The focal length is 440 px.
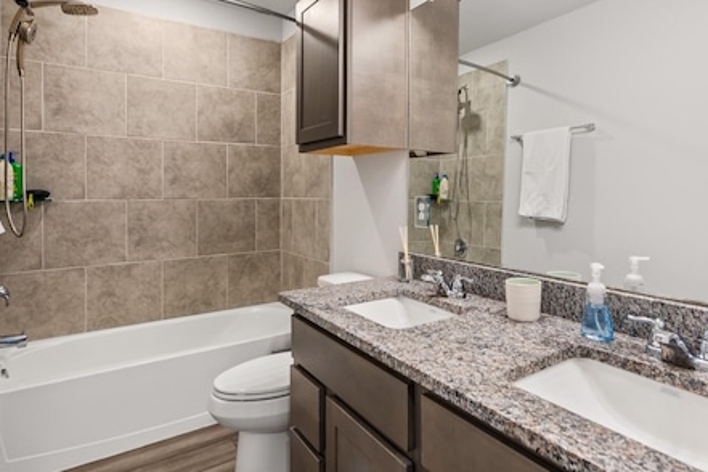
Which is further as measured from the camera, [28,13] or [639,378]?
[28,13]

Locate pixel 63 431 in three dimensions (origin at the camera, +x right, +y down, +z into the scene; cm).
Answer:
(-132, 89, 227)

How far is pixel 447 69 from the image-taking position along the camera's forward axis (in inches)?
67.9

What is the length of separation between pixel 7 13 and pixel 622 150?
3116mm

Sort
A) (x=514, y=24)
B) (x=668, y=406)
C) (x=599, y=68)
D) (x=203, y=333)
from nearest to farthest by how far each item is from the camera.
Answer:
(x=668, y=406)
(x=599, y=68)
(x=514, y=24)
(x=203, y=333)

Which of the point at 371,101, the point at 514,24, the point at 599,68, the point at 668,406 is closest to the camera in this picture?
the point at 668,406

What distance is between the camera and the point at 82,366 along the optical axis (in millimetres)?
2772

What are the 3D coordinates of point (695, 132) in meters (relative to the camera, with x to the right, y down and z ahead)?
(0.85, -0.26, 0.98)

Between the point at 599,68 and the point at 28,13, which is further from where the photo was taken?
the point at 28,13

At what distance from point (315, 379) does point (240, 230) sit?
197 centimetres

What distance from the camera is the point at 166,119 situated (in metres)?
2.97

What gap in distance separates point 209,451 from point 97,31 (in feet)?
8.04

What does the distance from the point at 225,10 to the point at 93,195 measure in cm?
148

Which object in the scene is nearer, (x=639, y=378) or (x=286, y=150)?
(x=639, y=378)

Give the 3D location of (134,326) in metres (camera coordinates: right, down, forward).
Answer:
(-1.35, 0.56, 2.98)

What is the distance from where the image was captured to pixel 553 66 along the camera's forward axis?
4.27 feet

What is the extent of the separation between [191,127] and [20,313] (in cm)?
143

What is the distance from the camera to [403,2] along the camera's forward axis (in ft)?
6.18

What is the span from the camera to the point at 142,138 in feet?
9.58

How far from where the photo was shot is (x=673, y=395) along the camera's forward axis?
2.81ft

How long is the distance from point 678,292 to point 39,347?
3.03 m

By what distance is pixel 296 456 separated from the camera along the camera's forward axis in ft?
5.63

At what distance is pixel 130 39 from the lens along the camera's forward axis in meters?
2.83
